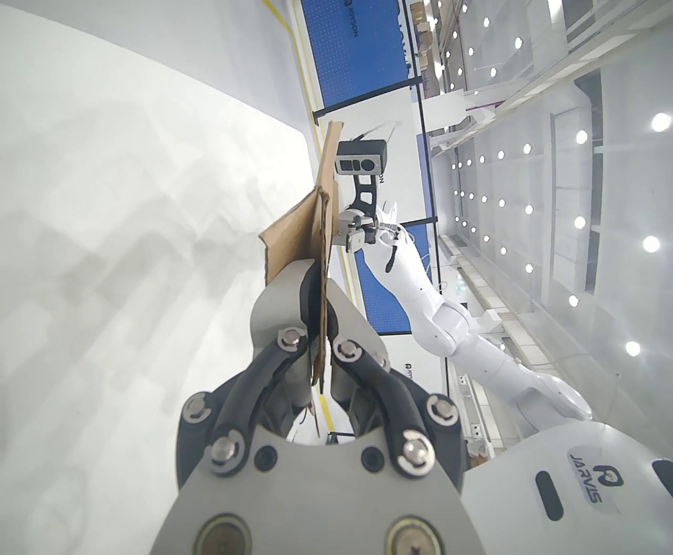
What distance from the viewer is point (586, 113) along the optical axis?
130.04 inches

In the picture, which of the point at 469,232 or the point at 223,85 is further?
the point at 469,232

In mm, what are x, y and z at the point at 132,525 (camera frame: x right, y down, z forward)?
(-153, 198, 182)

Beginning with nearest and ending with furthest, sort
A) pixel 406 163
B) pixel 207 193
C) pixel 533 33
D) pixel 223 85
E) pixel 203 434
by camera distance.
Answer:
pixel 203 434 < pixel 207 193 < pixel 223 85 < pixel 406 163 < pixel 533 33

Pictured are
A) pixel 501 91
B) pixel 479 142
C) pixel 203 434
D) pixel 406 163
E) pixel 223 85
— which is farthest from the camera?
pixel 479 142

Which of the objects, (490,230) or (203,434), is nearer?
(203,434)

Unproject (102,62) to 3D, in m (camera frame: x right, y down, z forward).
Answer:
(-0.189, -0.189, 0.193)

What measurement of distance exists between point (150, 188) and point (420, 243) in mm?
2886

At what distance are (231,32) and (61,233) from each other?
1977 millimetres

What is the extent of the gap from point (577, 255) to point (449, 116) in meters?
3.309

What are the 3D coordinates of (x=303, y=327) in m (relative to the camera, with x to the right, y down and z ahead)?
(-0.007, 0.018, 0.099)

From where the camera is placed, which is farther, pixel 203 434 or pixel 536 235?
pixel 536 235

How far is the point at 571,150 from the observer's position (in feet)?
12.192

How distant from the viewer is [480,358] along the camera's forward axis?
51.0 cm

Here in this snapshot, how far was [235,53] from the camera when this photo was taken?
145.5 centimetres

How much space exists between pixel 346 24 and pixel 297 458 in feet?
11.504

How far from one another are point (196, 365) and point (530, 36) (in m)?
6.250

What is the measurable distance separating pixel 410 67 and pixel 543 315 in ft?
16.679

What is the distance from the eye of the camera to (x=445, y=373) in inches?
127.31

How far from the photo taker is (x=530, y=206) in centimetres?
482.1

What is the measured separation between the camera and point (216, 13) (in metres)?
1.302

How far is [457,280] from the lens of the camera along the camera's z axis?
19.923 ft

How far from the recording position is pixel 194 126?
297 mm
